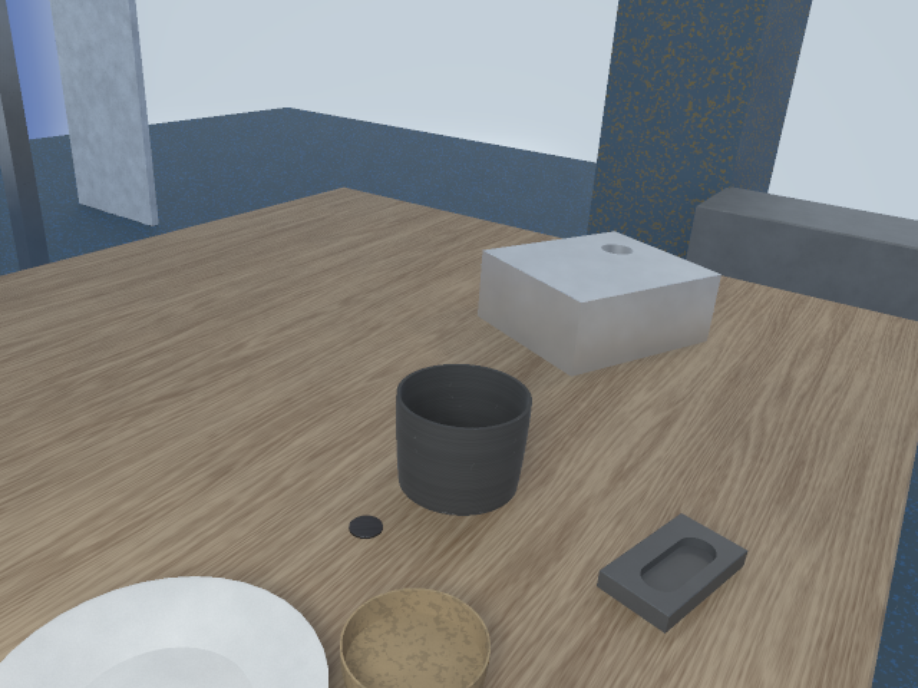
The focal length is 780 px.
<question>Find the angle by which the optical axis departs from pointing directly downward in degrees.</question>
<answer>65</answer>
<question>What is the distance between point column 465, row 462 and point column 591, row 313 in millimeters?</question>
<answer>234</answer>
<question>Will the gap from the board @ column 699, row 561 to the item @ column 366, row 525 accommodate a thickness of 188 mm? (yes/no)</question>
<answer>no</answer>
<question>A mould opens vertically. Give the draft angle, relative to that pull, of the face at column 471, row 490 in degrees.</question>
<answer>4</answer>
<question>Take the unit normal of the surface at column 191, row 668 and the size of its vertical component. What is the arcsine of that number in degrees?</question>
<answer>90</answer>
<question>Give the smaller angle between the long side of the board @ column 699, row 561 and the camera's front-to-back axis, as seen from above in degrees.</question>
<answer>45</answer>
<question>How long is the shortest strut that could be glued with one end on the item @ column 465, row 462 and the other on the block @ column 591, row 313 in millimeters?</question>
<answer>143</answer>
